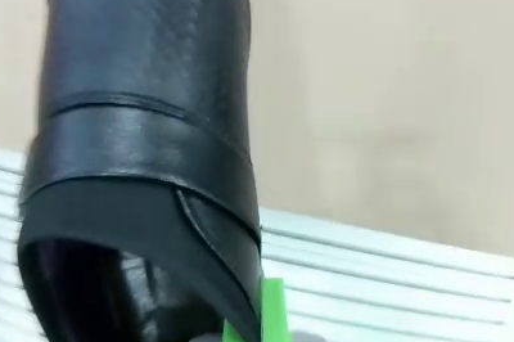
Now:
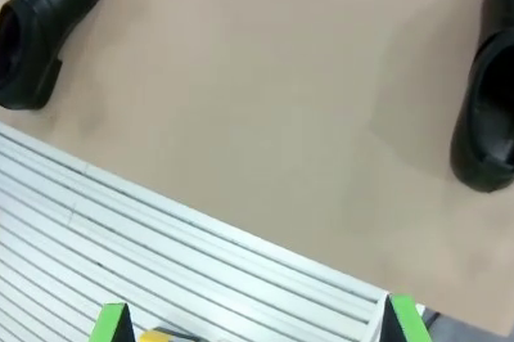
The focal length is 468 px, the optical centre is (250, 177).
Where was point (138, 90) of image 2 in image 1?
[275, 84]
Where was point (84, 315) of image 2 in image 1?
out of view
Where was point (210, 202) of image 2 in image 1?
[402, 220]
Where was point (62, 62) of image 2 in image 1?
hidden
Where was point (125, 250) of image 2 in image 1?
hidden
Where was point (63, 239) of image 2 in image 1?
hidden
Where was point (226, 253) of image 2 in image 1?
[358, 266]
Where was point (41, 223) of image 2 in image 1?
hidden
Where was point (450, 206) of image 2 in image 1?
out of view
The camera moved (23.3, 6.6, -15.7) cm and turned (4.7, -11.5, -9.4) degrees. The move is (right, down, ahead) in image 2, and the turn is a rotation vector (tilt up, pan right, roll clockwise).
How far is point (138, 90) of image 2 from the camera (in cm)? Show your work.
Same point in image 1: (275, 84)
Lens distortion: small
Corrected for the turn = (275, 84) rotated by (-4.7, 11.5, 9.4) degrees = (382, 134)
Disparity in x = 382 − 138 = 244 px
Pixels from centre = 382 − 250 = 132 px
Depth = (focal length × move right − pixels from centre × move ahead) / disparity = (468 × 23.3 − 132 × (-15.7)) / 244 = (10904.4 − (-2072.4)) / 244 = 12976.8 / 244 = 53.2 cm
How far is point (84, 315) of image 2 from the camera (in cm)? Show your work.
Same point in image 1: out of view, so can't triangulate
Depth ≈ 70.2 cm
